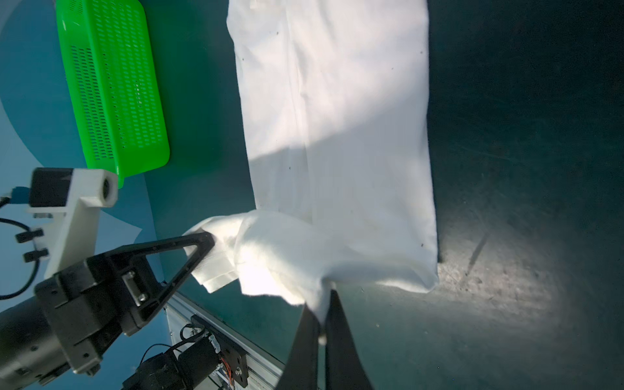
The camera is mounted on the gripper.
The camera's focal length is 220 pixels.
### What's the as-the-crow-flies distance from the bright green perforated basket near [111, 84] to pixel [374, 371]? [cm] Answer in a sentence.
Measured point to point, the bright green perforated basket near [111, 84] and pixel [374, 371] are 54.4 centimeters apart.

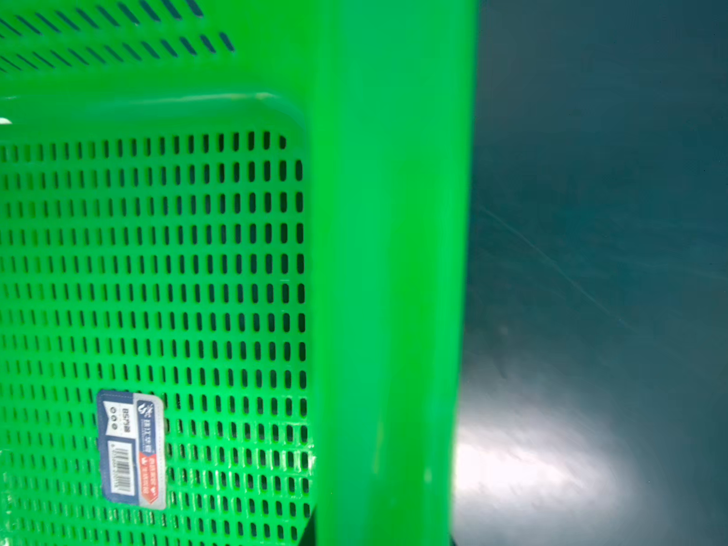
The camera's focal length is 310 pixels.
### What's the as-the-crow-flies distance from the label sticker near [130, 448] to pixel [193, 395]? [cm] Answer in a sentence.
Measured point to point, the label sticker near [130, 448] and pixel [193, 395] are 4.0 centimeters apart.

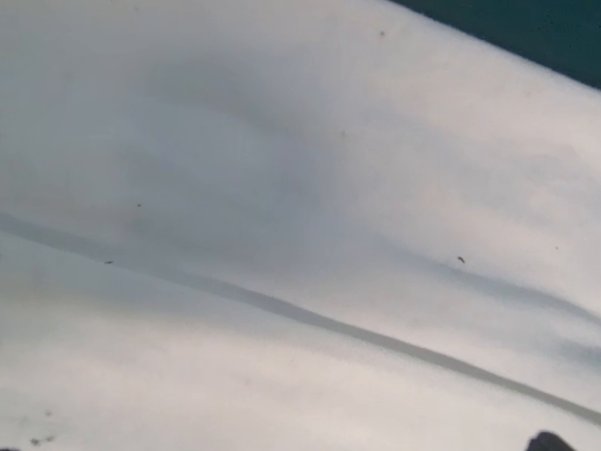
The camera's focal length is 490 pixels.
### What's the as-the-crow-flies distance from the tee near [106, 129] to pixel [34, 163]? [cm] Answer in a sentence.
Measured point to point, the tee near [106, 129] and pixel [34, 163] are 2.3 centimeters apart.

